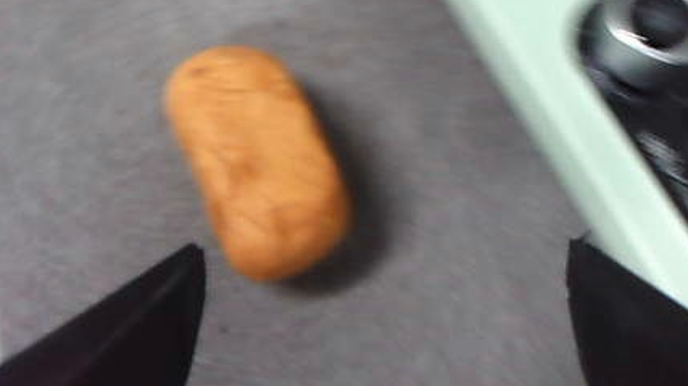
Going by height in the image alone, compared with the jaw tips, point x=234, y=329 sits lower.
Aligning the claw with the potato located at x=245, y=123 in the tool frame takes 49 millimetres left and 29 millimetres down.
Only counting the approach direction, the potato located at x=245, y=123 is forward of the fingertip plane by 128 millimetres.
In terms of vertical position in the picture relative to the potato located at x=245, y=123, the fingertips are further down.
